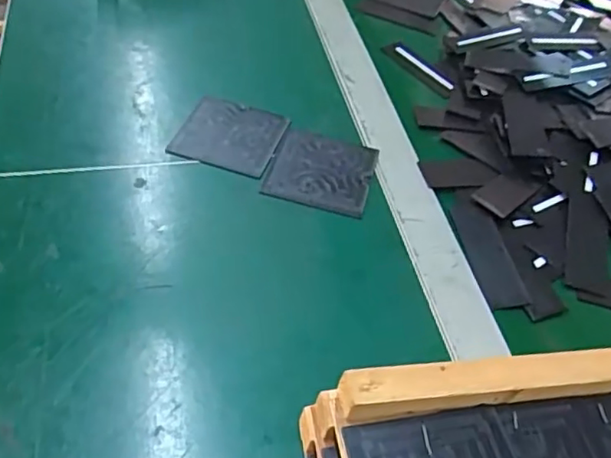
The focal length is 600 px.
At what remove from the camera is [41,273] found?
0.384 metres

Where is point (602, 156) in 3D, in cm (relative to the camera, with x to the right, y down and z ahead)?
(24.8, -6.1, 50.3)

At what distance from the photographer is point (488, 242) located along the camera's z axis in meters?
0.444

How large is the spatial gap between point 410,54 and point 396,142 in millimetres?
159

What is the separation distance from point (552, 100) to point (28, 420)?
49.8cm

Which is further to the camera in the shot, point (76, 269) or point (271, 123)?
point (271, 123)

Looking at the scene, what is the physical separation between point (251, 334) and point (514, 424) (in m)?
0.160

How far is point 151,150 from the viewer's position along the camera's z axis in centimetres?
47.2

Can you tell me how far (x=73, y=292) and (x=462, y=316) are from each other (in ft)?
0.840

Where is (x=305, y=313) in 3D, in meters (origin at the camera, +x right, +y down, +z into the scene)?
(0.000, 0.055, 0.387)

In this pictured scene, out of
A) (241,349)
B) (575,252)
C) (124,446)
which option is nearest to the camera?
(124,446)

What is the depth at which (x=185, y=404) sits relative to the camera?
341 millimetres

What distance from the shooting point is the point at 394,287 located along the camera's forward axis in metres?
0.409

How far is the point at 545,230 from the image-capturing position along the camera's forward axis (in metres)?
0.465

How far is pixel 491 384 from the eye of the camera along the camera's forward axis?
297 mm

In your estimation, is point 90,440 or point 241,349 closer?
point 90,440

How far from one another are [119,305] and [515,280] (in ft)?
0.894

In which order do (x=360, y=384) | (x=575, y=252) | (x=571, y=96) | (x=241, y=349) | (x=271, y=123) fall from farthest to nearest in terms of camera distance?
(x=571, y=96) → (x=271, y=123) → (x=575, y=252) → (x=241, y=349) → (x=360, y=384)

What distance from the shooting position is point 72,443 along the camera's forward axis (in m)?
0.320

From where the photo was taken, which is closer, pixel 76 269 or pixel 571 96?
pixel 76 269

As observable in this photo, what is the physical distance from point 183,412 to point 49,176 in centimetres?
21.6

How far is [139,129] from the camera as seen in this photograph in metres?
0.488

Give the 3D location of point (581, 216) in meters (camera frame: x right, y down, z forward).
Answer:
(0.217, -0.010, 0.474)
